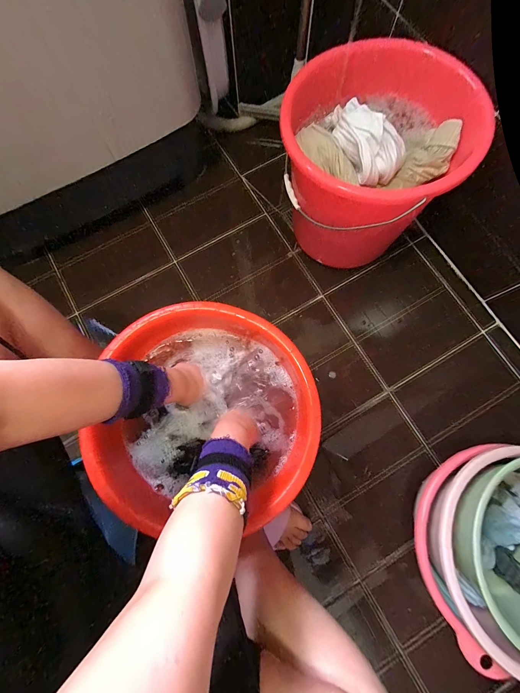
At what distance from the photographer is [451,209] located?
0.714 m

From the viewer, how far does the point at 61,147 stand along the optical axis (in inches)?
20.77

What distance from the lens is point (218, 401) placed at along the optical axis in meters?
0.488

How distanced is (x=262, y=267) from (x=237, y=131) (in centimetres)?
46.1

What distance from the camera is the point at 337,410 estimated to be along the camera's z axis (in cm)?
68.4

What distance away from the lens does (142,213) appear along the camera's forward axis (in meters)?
0.778

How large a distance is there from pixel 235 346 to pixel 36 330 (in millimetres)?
304

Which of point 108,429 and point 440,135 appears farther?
point 440,135

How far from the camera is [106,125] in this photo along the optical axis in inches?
20.40

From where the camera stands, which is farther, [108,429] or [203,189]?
[203,189]

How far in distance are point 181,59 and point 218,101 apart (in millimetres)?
328

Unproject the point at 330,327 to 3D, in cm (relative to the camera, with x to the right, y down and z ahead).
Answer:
(18.6, -5.1, 72.8)

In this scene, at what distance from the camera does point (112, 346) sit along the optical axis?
1.406 feet

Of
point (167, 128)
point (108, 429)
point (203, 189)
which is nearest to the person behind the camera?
point (108, 429)

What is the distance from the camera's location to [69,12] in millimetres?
309

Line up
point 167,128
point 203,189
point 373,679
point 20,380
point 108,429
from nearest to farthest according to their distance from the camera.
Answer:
point 20,380, point 373,679, point 108,429, point 167,128, point 203,189

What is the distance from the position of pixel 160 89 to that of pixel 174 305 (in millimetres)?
409

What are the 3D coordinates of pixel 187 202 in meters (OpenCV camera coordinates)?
(-0.214, -0.427, 0.812)

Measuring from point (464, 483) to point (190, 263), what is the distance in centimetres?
80.6

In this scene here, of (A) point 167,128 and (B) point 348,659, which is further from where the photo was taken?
(A) point 167,128

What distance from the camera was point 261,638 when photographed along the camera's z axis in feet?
1.121

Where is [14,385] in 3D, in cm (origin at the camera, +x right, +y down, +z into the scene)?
(-20.4, 3.3, 22.8)

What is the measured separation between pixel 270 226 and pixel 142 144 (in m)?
0.358
